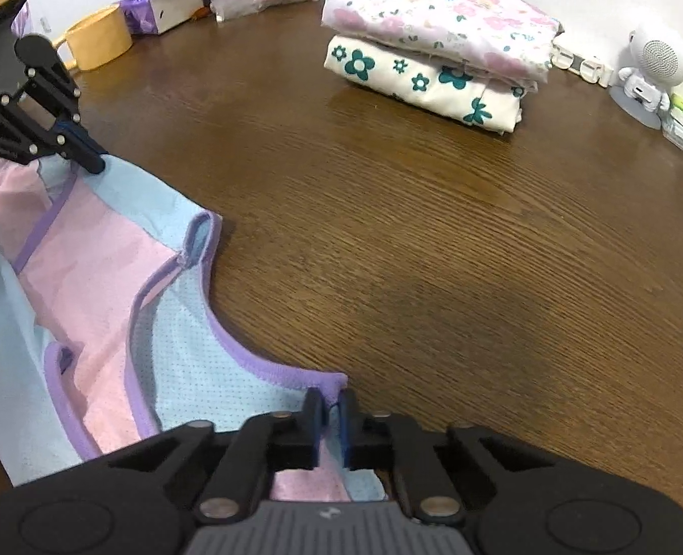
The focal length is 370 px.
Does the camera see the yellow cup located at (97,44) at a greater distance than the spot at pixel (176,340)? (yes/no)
Yes.
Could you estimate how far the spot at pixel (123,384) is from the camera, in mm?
The camera is 170 mm from the spot at pixel (123,384).
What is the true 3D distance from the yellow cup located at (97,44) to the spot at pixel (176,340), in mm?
About 498 mm, straight-line.
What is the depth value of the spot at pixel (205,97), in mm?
That's 316 mm.
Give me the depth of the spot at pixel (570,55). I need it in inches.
Maybe 14.1 in.
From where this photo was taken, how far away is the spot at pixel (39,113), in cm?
I'd say 21.5 cm.
